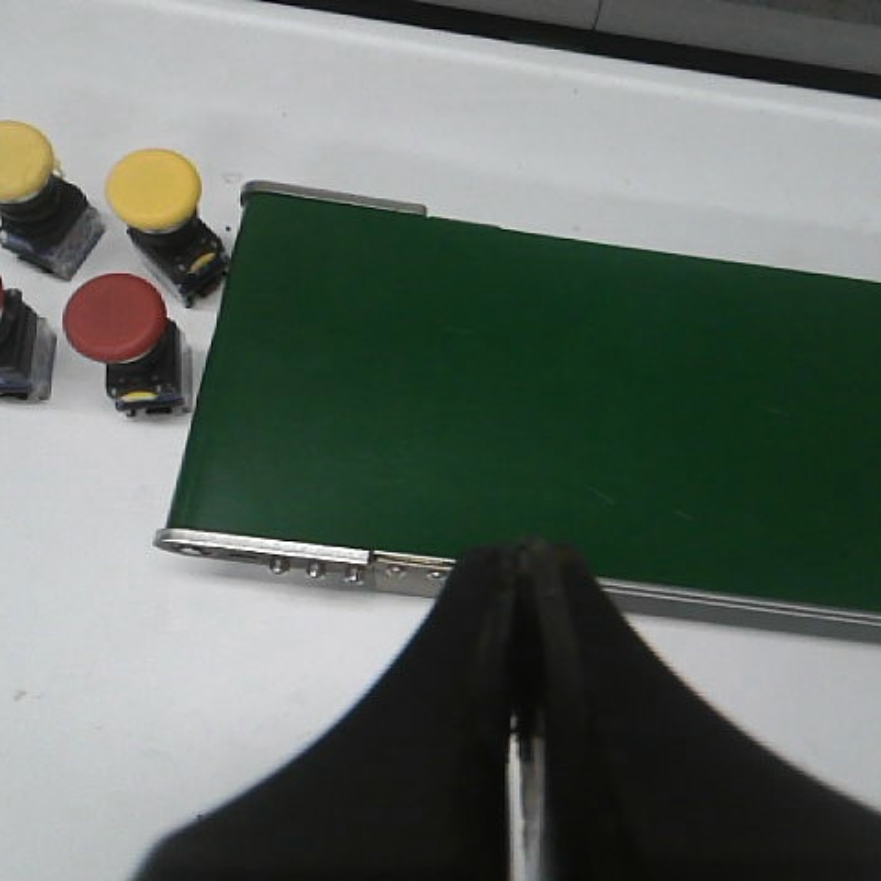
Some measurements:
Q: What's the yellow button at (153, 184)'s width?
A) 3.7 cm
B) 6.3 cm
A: A
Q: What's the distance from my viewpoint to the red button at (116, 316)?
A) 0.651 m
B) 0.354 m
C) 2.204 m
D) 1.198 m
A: B
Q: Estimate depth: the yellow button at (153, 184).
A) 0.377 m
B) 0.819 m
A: A
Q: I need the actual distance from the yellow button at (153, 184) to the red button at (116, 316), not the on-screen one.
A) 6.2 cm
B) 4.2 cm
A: A
